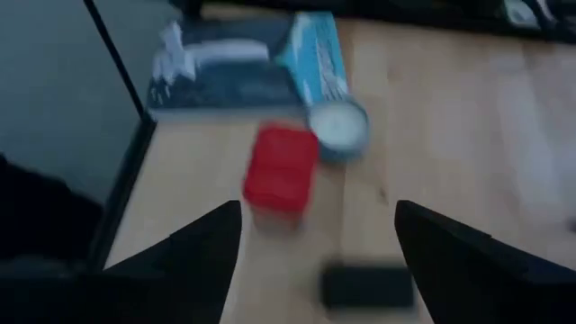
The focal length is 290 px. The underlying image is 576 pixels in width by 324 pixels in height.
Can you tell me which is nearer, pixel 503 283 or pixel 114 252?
pixel 503 283

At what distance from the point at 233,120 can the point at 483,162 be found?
0.898ft

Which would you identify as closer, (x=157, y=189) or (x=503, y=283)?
(x=503, y=283)

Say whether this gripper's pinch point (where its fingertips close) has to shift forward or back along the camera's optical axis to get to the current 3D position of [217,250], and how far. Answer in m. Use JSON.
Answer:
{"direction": "back", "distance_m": 0.028}

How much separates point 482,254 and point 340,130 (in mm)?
220

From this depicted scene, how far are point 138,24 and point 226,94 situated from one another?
0.228m

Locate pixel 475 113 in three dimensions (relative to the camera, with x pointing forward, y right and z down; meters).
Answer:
(0.335, 0.212, -0.058)

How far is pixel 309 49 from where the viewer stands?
359 mm

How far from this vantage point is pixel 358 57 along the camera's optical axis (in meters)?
0.369

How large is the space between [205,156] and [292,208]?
0.479ft

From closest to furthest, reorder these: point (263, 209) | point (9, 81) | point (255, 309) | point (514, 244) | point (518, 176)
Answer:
point (263, 209)
point (255, 309)
point (514, 244)
point (518, 176)
point (9, 81)

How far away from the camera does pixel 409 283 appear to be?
0.591 feet

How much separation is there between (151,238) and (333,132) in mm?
197

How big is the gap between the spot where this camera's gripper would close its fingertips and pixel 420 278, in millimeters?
39

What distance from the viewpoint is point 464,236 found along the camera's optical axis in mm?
76

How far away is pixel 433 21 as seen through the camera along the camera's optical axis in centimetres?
38.4

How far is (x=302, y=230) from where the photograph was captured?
0.275 metres

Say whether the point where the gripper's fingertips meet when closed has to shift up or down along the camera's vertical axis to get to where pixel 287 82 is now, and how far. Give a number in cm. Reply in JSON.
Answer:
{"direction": "up", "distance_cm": 11.3}

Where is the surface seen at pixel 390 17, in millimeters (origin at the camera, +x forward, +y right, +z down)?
(390, 132, -197)

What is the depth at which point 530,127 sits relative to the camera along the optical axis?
0.328m

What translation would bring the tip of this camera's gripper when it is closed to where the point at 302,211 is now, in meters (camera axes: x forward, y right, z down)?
(0.099, -0.003, 0.016)

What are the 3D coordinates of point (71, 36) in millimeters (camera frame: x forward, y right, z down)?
(1004, -764, -443)

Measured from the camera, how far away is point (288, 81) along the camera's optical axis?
338 millimetres

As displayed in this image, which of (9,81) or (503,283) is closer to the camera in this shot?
(503,283)

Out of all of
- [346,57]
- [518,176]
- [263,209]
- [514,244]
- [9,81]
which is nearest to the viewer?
[263,209]

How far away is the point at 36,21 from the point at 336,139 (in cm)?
132.2

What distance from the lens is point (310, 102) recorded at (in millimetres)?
323
